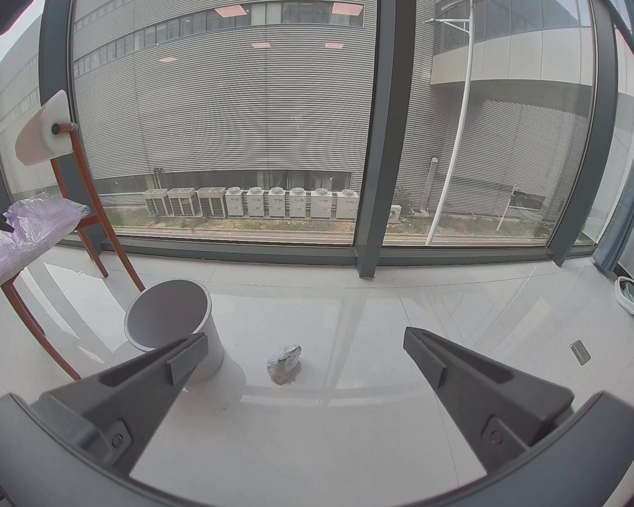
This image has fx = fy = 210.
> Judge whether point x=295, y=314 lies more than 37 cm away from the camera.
yep
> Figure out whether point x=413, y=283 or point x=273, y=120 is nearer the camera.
point x=273, y=120
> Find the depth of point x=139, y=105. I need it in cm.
59.1 cm
